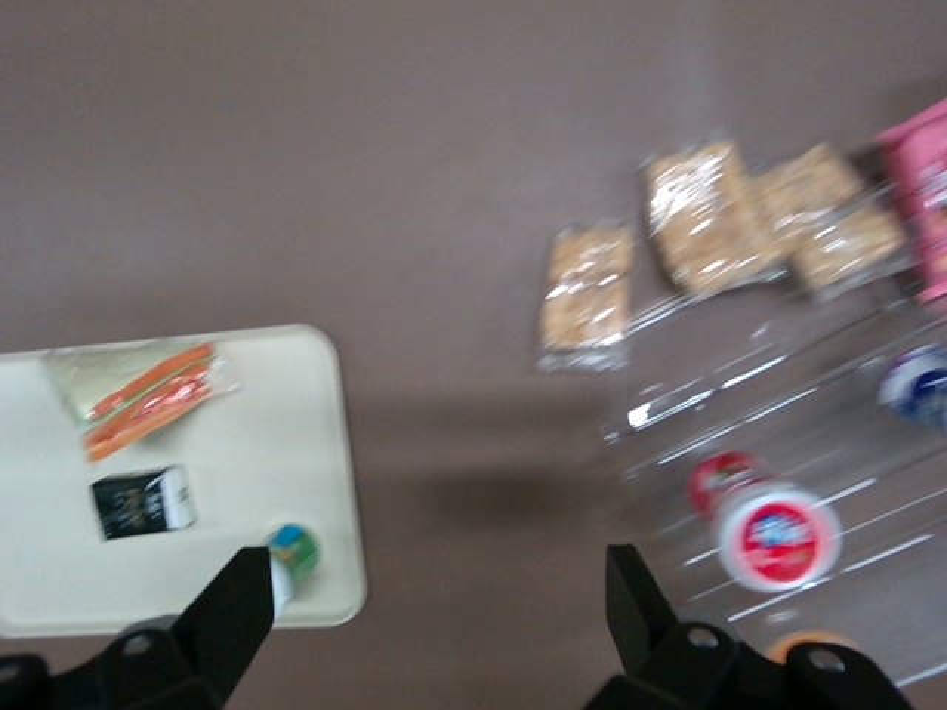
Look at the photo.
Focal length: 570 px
### Can you tell me the distance from the gripper's fingers to the tray at 224,443?
A. 16.2 inches B. 27.6 inches C. 47.2 inches
A.

### How big is the gap between the gripper tips and the red-lidded bottle at 777,534?
A. 66.7 inches B. 33.7 inches C. 8.6 inches D. 17.0 inches
C.

